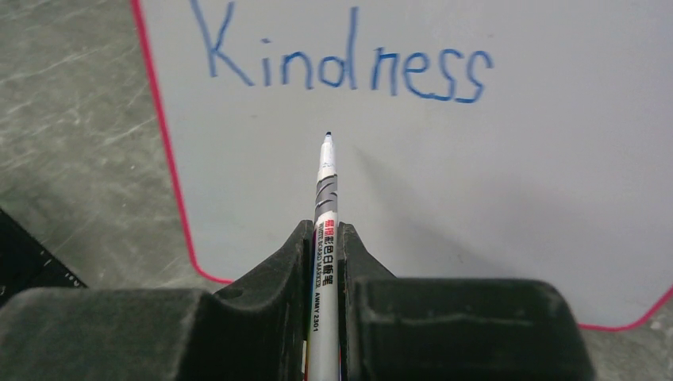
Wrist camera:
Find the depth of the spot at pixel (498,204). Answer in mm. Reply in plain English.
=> I'd say 253 mm.
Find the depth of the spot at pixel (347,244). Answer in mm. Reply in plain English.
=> I'd say 117 mm.
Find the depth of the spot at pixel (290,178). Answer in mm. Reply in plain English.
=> I'd say 256 mm.
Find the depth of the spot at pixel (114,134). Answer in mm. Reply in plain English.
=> I'd say 398 mm.
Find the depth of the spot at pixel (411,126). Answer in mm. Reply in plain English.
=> I'd say 224 mm.
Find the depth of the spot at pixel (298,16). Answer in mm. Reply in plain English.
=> I'd say 193 mm.
